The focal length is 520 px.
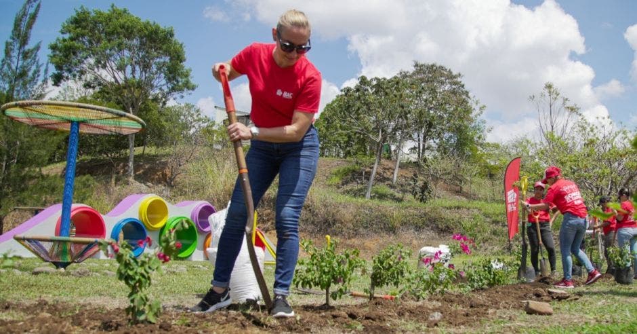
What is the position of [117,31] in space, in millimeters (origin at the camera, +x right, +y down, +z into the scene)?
(-9314, -6267, 24312)

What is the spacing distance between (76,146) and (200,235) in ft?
20.1

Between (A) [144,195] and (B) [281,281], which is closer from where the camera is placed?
(B) [281,281]

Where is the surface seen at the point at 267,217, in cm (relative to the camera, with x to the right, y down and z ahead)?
(-189, 186, 1933)

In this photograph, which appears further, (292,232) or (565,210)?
(565,210)

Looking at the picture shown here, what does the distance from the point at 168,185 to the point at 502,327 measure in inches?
886

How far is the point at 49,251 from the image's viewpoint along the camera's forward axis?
20.3 feet

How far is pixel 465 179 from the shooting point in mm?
30156

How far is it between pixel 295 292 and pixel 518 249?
13.9ft

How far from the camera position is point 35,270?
6.13 meters

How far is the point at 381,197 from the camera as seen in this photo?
93.3 ft

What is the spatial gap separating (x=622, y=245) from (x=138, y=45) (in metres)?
23.0

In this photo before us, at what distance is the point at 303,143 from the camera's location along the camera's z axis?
3207 millimetres

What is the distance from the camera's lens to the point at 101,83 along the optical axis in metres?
26.0

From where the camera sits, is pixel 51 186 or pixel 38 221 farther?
pixel 51 186

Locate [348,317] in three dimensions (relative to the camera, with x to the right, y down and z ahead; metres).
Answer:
(0.19, 0.93, 3.23)

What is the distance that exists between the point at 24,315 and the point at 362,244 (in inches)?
632

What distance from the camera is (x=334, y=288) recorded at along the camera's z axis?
6.44 metres

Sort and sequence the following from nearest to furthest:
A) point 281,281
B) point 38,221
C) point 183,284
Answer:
point 281,281
point 183,284
point 38,221

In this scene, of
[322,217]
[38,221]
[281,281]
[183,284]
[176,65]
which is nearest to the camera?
[281,281]

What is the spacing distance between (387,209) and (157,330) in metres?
17.9

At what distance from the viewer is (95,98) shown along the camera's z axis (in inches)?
1097

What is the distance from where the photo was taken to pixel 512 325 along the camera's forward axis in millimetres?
3463
